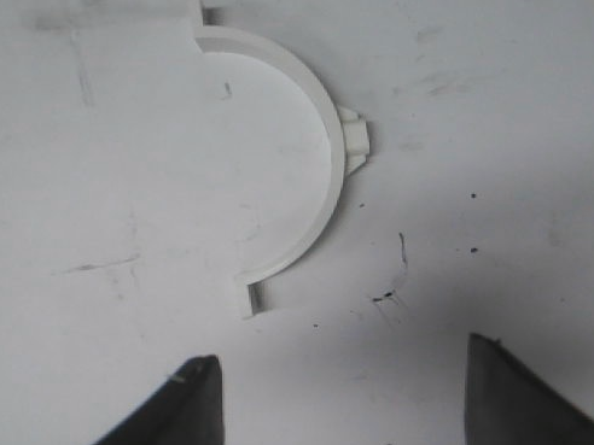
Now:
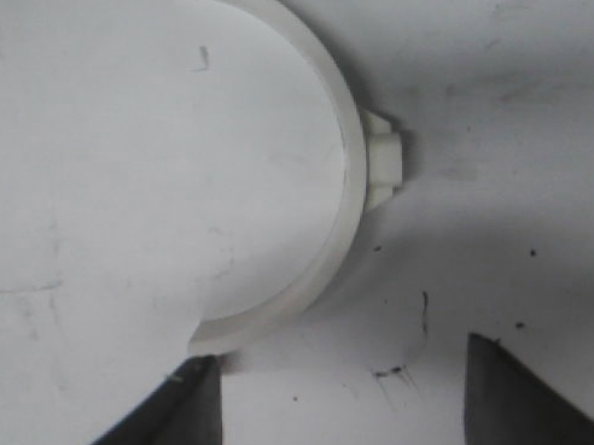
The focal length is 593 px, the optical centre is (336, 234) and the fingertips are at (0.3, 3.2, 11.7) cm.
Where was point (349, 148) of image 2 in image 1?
[332, 137]
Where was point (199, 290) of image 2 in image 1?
[237, 250]
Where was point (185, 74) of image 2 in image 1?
[214, 102]
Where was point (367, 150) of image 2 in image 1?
[343, 131]
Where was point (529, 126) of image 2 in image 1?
[454, 108]
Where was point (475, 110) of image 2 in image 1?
[414, 102]
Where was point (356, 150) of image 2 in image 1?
[337, 136]
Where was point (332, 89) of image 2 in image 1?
[316, 98]
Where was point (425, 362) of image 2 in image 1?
[409, 286]
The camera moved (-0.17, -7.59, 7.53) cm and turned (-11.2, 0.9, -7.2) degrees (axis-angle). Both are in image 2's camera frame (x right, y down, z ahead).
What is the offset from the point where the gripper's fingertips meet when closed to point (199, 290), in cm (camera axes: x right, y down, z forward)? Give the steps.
In image 1: (237, 250)
Lens distortion: small
Corrected for the turn = (237, 250) rotated by (11.2, -0.9, 7.2) degrees = (232, 120)
Parallax in y = 120 - 290 = -170 px
Pixels from centre = 120 - 234 = -114 px
Depth = (focal length * move down - pixels from centre * move ahead) / parallax = (593 * (-7.59) - (-114) * 7.53) / (-170) = (-4500.87 - (-858.42)) / (-170) = -3642.45 / (-170) = 21.4 cm
Right of the camera = (x - centre x) * depth / focal length = (199 - 336) * 21.4 / 593 = -4.9 cm
Down from the camera = (y - centre y) * depth / focal length = (290 - 234) * 21.4 / 593 = 2.0 cm
From the fingertips = (right, down, depth) - fingertips = (-4.9, 2.0, 21.4) - (0.3, 3.2, 11.7) = (-5.2, -1.2, 9.7) cm
Between the fingers? no
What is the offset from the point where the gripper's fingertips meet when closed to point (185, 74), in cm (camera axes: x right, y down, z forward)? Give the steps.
In image 1: (214, 102)
Lens distortion: small
Corrected for the turn = (214, 102) rotated by (11.2, -0.9, 7.2) degrees = (222, -44)
Parallax in y = -44 - 74 = -118 px
Pixels from centre = -44 - 234 = -278 px
Depth = (focal length * move down - pixels from centre * move ahead) / parallax = (593 * (-7.59) - (-278) * 7.53) / (-118) = (-4500.87 - (-2093.34)) / (-118) = -2407.53 / (-118) = 20.4 cm
Right of the camera = (x - centre x) * depth / focal length = (185 - 336) * 20.4 / 593 = -5.2 cm
Down from the camera = (y - centre y) * depth / focal length = (74 - 234) * 20.4 / 593 = -5.5 cm
From the fingertips = (right, down, depth) - fingertips = (-5.2, -5.5, 20.4) - (0.3, 3.2, 11.7) = (-5.5, -8.7, 8.7) cm
Between the fingers? no
